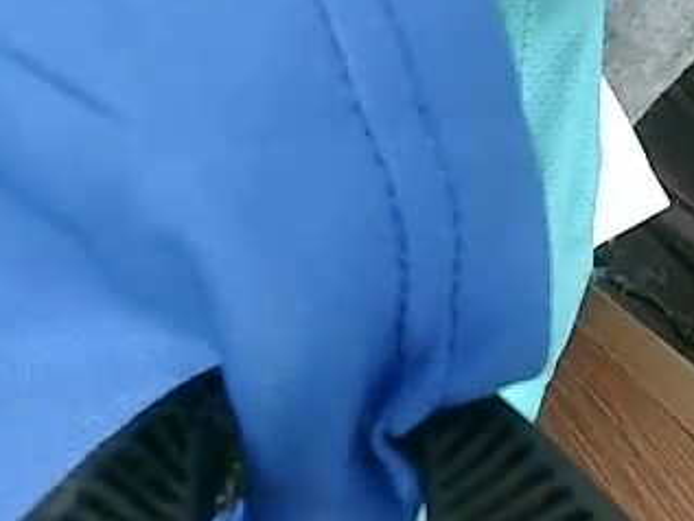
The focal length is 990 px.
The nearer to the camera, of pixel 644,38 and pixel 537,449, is pixel 537,449.
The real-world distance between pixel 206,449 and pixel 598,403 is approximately 24 cm.
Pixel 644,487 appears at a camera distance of 29 cm.
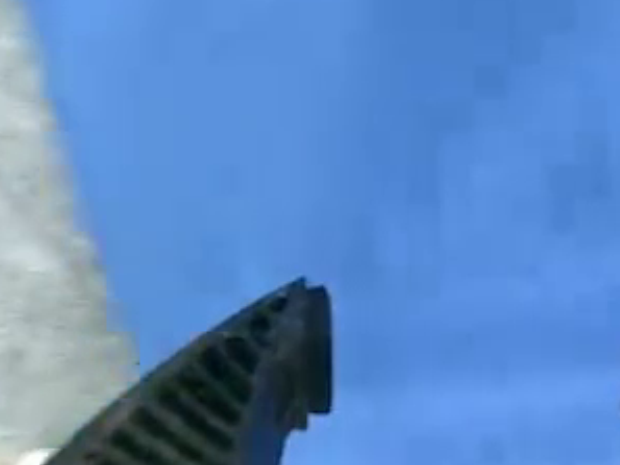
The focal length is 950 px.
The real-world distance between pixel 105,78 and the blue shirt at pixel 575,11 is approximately 10 cm.
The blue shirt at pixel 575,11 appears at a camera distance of 18 cm.
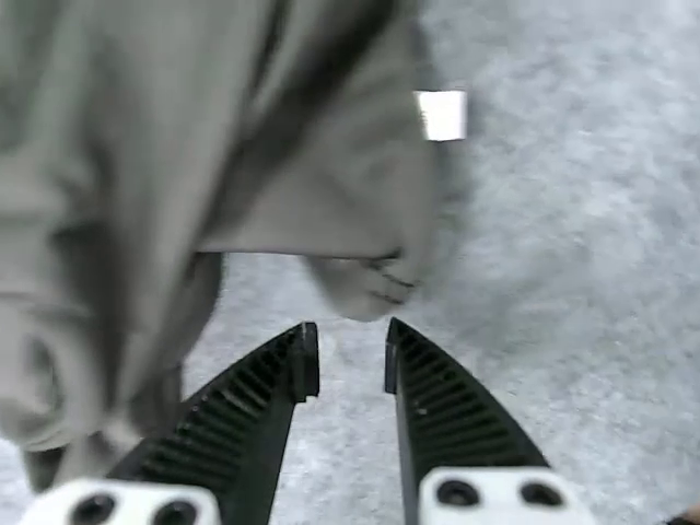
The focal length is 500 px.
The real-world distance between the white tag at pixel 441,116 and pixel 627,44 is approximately 6 cm.
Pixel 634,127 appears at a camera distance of 16 cm.
